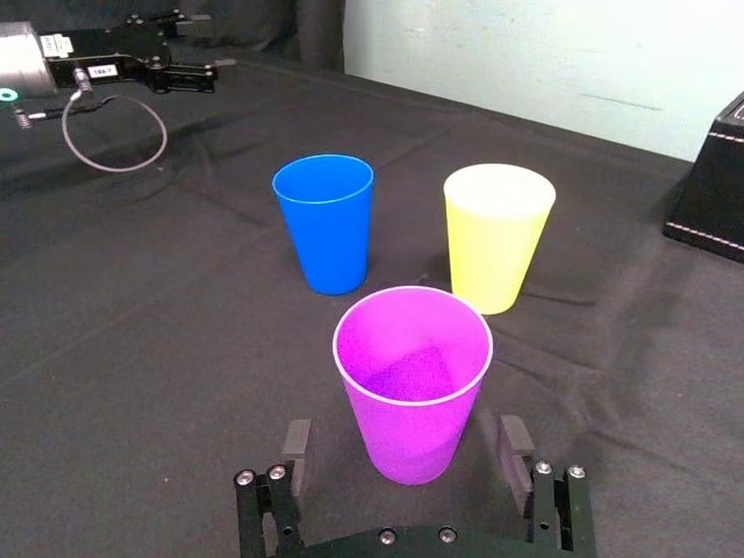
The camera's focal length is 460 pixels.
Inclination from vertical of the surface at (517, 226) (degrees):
7 degrees
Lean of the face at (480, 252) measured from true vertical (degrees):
8 degrees
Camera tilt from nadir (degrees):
50 degrees
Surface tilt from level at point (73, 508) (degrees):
0 degrees
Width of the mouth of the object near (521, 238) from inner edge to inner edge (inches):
2.3 inches
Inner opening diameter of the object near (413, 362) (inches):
2.3 inches
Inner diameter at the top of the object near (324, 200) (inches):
2.3 inches
